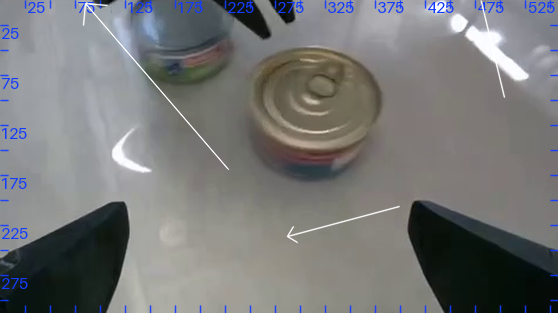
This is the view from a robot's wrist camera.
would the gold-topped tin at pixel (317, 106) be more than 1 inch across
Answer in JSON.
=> {"estimate": true}
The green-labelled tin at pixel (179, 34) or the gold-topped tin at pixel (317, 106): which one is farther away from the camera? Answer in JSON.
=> {"estimate": "green-labelled tin"}
